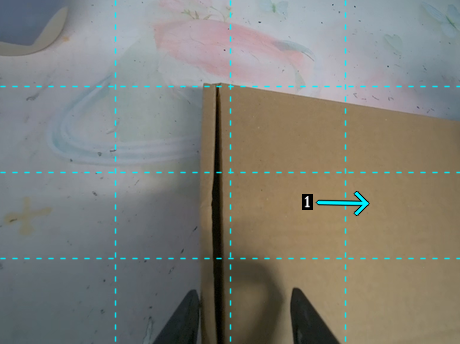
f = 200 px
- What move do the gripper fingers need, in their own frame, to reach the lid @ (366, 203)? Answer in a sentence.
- The fingertips need to go 0.086 metres to the right, 0.010 metres up and 0.055 metres forward.
